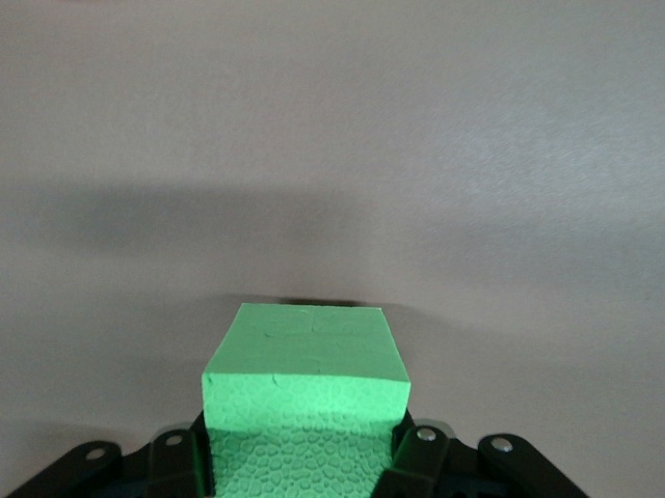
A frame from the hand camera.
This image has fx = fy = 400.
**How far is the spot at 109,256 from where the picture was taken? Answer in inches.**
7.7 inches

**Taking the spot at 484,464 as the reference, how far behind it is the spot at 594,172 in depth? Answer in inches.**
2.9 inches

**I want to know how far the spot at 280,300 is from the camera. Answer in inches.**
7.6 inches

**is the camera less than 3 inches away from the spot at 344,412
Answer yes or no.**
No

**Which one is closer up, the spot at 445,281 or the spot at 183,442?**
The spot at 183,442

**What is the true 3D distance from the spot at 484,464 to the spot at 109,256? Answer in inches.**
7.2 inches

